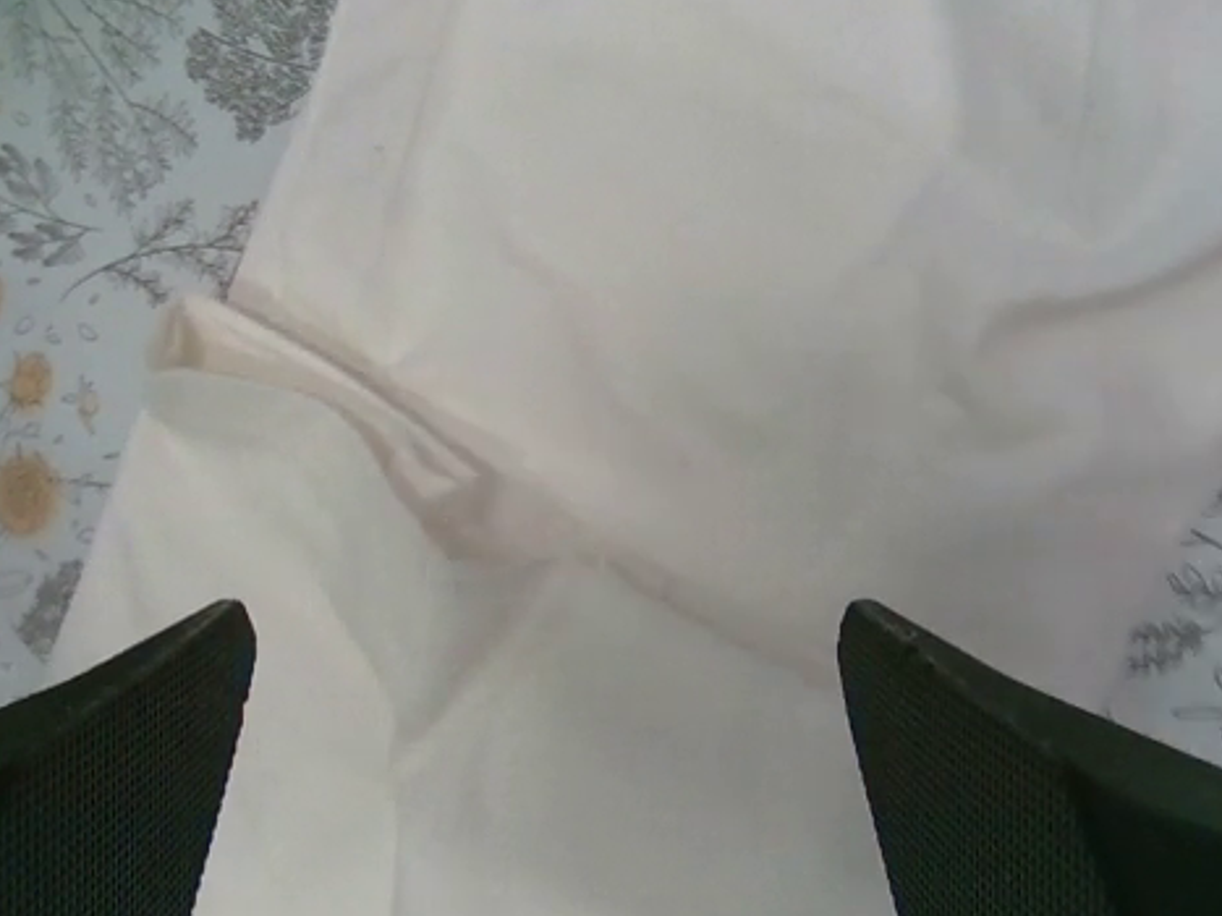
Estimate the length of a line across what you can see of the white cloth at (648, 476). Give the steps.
Actual span ≈ 30.1 cm
Opposite edges: (121, 476), (1220, 476)
Span in pixels = 1220 − 121 = 1099 px
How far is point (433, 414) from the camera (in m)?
0.287
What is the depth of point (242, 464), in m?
0.313
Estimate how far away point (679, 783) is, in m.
0.257
